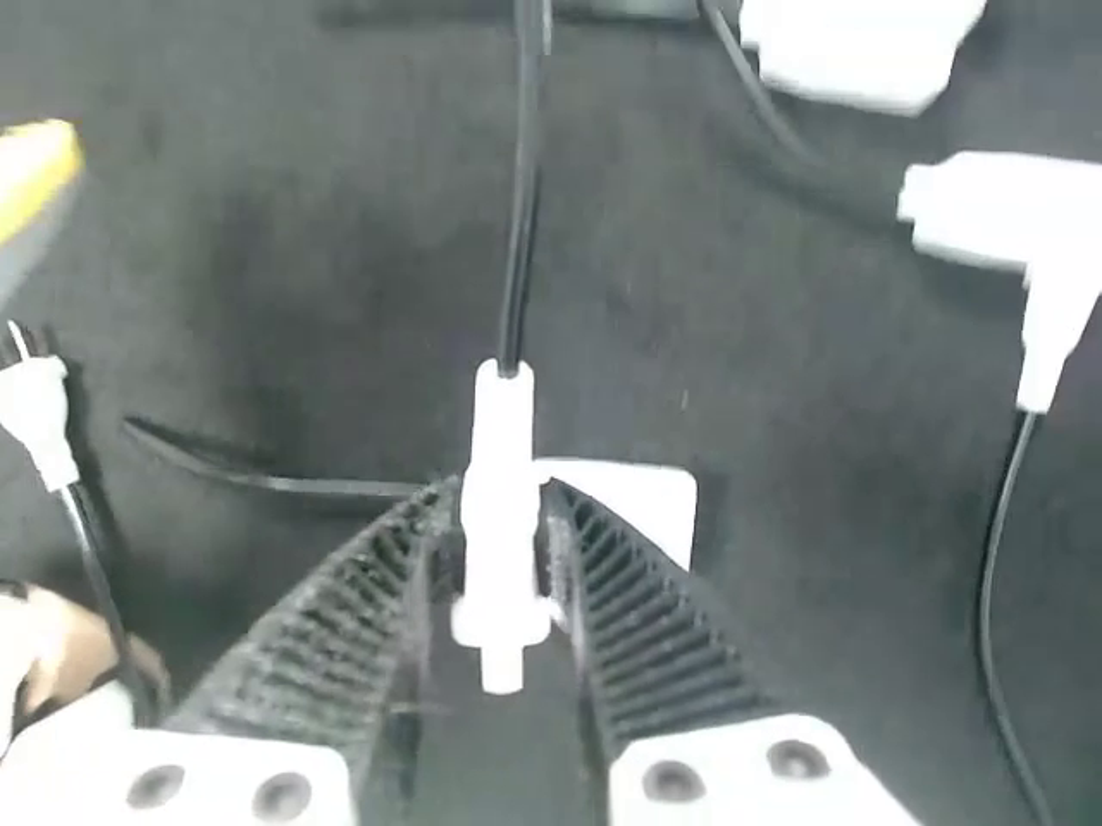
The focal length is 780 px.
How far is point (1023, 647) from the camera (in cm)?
23.0
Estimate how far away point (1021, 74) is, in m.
0.231
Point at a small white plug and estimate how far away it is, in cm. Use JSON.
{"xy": [31, 386], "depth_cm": 25.3}
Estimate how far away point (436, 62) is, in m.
0.244
